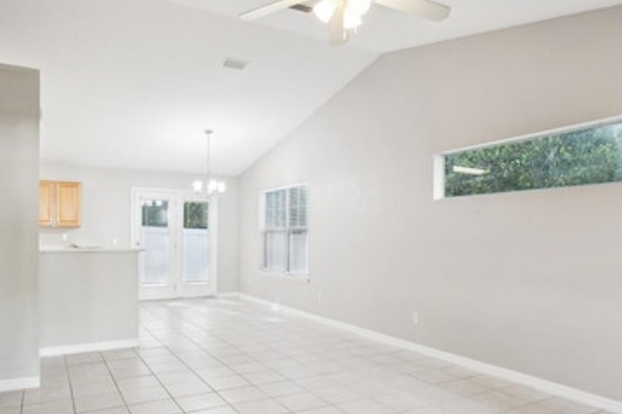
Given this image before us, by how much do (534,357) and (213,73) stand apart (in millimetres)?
4393

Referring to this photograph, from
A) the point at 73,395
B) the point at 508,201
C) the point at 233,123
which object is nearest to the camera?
the point at 73,395

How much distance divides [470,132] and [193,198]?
5780 millimetres

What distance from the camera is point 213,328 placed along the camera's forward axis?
6.10 meters

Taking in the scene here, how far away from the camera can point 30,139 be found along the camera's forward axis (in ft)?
12.1

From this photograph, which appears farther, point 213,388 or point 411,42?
point 411,42

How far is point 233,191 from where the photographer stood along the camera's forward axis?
9359 mm

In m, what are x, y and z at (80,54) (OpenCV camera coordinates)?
(-2.35, -1.54, 4.83)

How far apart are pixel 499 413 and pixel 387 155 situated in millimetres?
3104

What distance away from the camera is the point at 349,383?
393 cm

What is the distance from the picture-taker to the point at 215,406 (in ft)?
11.0

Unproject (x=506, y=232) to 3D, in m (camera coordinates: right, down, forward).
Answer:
(1.72, 0.24, 4.23)

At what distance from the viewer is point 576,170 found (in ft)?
12.5

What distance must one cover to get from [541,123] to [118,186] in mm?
6789

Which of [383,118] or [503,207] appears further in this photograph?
[383,118]

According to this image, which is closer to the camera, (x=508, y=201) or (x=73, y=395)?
(x=73, y=395)

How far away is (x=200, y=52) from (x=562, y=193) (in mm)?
3728

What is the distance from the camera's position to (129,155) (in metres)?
7.71

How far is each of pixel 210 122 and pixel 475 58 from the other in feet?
12.3

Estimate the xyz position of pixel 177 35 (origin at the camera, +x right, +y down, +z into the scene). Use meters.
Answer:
(-1.32, -1.68, 4.73)

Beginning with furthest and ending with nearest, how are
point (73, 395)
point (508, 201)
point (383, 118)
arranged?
1. point (383, 118)
2. point (508, 201)
3. point (73, 395)

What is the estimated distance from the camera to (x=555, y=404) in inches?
138

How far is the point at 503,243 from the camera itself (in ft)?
14.0
